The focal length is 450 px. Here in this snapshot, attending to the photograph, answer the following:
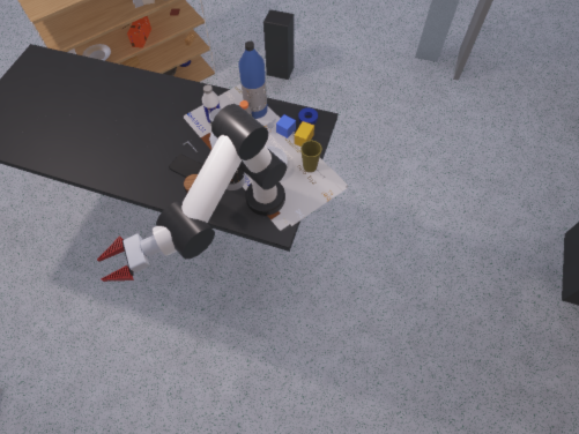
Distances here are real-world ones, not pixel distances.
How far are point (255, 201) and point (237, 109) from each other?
0.41 meters

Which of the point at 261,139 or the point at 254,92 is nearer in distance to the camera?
the point at 261,139

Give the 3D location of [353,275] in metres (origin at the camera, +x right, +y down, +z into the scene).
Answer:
(0.312, 0.288, 2.253)

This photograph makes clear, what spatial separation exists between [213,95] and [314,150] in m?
0.41

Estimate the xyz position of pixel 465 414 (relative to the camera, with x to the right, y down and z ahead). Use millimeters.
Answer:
(734, 831, 1955)

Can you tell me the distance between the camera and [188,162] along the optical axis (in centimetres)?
157.5

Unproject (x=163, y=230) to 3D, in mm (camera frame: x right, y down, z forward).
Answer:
(-306, 32, 1070)

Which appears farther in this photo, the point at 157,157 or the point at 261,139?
the point at 157,157

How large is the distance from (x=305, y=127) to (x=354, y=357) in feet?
3.58

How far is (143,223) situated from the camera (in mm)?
2396

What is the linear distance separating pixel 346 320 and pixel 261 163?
1.16m

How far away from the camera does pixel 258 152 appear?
3.801 feet

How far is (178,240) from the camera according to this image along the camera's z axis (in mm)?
1052

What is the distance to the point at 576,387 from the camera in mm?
2011

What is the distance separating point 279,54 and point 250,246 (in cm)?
122.6

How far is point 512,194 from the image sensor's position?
247.1 centimetres

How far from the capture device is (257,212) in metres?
1.47

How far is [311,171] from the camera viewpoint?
1.55 meters

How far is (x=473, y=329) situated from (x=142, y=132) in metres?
1.69

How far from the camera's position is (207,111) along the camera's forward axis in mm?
1591
